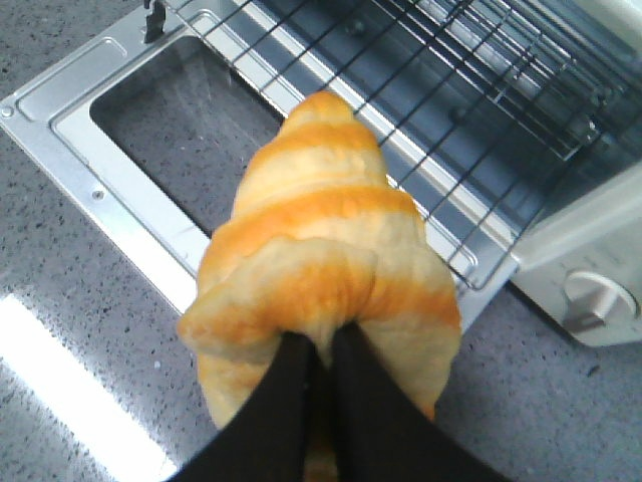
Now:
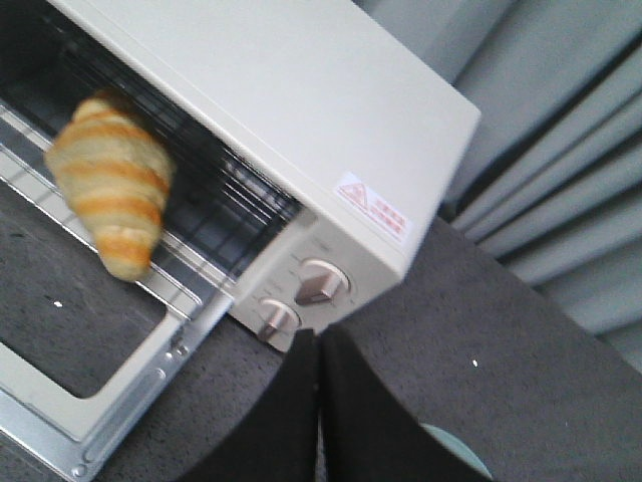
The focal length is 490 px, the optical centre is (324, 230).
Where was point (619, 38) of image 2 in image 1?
out of view
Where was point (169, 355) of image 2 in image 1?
hidden
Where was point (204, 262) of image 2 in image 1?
[479, 212]
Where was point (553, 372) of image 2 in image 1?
out of view
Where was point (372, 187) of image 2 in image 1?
out of view
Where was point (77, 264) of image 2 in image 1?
hidden
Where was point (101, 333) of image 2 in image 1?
hidden
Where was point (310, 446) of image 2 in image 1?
on the gripper
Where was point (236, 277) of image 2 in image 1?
[525, 235]
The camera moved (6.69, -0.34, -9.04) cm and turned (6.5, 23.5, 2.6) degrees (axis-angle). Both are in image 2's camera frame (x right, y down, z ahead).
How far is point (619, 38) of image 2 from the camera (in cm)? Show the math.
Same point in image 1: out of view, so can't triangulate
Depth ≈ 46.8 cm
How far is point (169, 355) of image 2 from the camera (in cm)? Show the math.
Same point in image 1: hidden, so can't triangulate
Depth ≈ 36.6 cm
